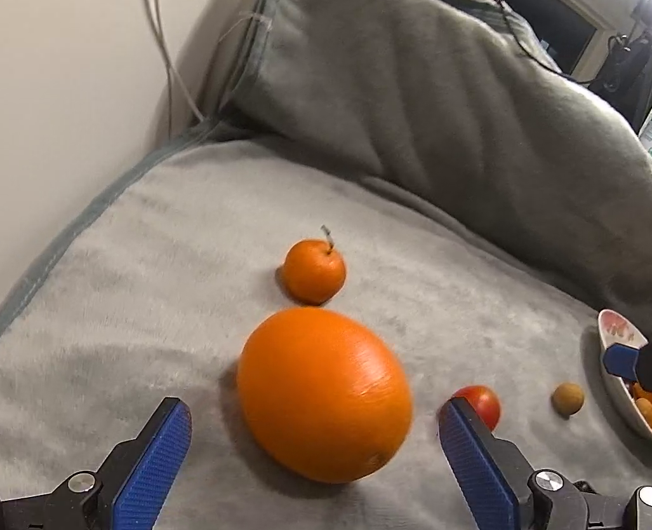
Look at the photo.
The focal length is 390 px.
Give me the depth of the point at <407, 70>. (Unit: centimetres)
30.5 centimetres, roughly.

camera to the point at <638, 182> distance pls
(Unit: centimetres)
About 30.4 centimetres.

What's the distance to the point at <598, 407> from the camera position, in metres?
Somewhere near 0.264 metres.

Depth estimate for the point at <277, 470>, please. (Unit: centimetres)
I'd say 14.1 centimetres.

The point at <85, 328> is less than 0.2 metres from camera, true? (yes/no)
Yes.

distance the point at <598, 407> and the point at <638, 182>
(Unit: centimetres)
Estimated: 23.2 centimetres.

